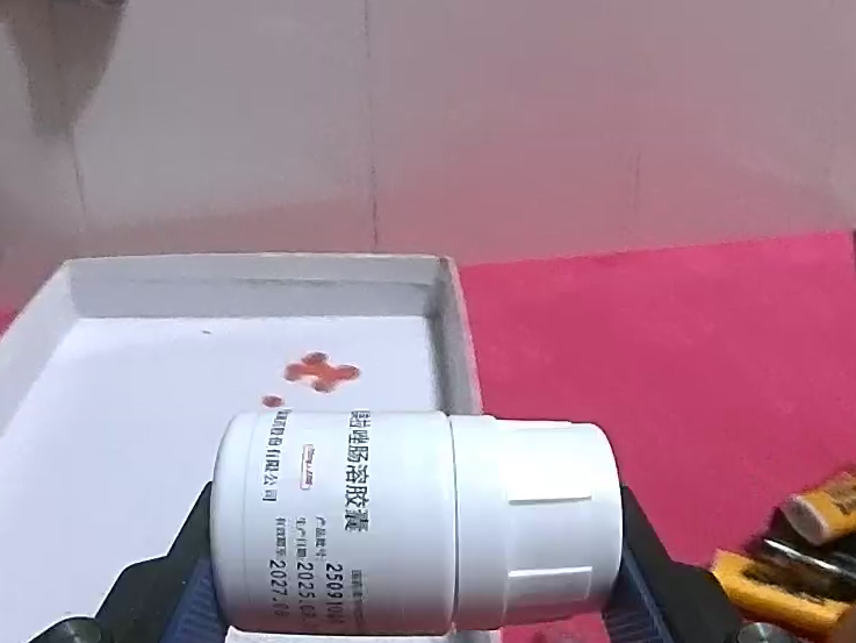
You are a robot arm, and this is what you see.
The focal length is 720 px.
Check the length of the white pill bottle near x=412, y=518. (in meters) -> 0.058 meters
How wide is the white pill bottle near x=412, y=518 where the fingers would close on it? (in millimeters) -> 33 millimeters
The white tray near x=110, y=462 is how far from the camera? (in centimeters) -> 32.9 centimeters
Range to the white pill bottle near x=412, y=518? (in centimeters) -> 9.4 centimeters
